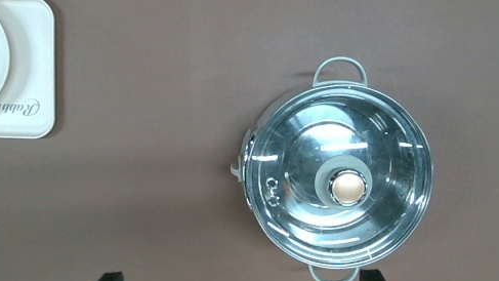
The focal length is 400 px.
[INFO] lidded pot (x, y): 340,182
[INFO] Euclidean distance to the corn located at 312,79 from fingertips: Corn not visible
